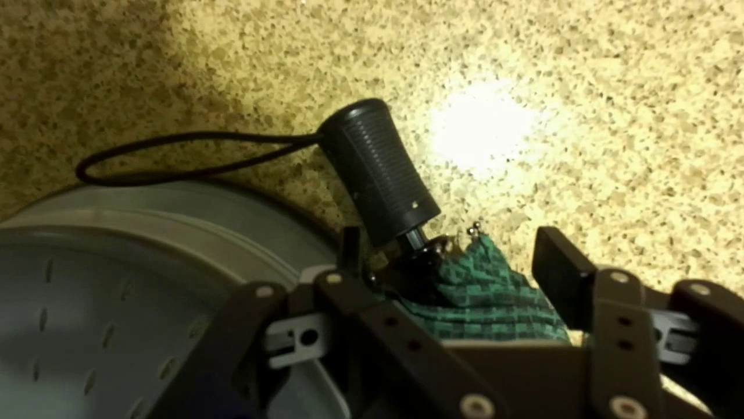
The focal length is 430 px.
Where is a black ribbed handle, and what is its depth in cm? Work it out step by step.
Position in the image: (360, 143)
Edges: (344, 107), (407, 231)
Apparent span = √((407 − 344)² + (231 − 107)²) = 139 px
Physical span ≈ 5.5 cm
Depth = focal length × physical span ÷ apparent span = 430 × 5.5 ÷ 139 = 17.0 cm
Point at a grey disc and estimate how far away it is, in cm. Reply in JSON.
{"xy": [128, 259], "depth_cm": 13.1}
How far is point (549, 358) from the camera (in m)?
0.09
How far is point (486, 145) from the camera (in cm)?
20.9
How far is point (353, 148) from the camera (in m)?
0.17
